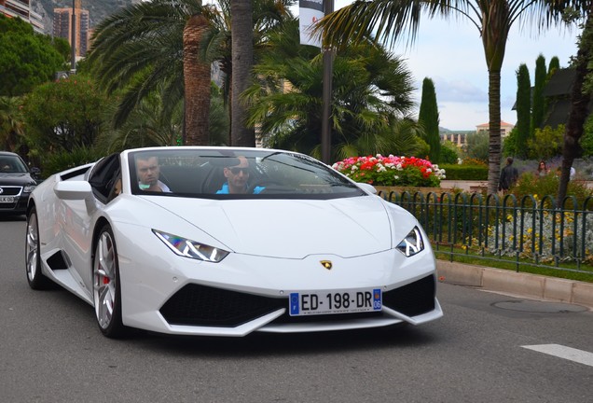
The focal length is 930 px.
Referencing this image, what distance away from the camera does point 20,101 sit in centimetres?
6334

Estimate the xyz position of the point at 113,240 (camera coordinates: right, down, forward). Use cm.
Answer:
(-114, 24, 577)

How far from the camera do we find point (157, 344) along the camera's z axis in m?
5.65

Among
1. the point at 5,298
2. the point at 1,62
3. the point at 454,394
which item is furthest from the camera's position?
the point at 1,62

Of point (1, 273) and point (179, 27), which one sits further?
point (179, 27)

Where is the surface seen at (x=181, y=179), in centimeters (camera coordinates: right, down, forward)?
(-78, -15, 627)

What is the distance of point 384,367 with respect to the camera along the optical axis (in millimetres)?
5035

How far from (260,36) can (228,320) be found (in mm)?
21676

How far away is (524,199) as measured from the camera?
975 centimetres

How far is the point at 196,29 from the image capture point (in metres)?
25.2

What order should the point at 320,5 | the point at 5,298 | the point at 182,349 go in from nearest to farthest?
1. the point at 182,349
2. the point at 5,298
3. the point at 320,5

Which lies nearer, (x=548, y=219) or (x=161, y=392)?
(x=161, y=392)

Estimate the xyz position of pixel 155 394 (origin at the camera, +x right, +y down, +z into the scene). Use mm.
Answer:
(-680, 927, 4457)

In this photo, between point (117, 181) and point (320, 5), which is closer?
point (117, 181)

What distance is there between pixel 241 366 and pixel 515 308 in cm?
345

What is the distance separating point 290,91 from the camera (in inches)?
860

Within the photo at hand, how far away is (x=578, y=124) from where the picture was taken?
12.3m

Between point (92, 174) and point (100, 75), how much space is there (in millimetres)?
21355

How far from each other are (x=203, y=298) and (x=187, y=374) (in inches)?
19.4

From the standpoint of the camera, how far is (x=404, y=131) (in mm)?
22797

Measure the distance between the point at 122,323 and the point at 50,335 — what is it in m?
0.75

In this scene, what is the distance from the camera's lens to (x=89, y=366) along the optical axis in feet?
16.8

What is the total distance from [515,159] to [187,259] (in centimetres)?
4072
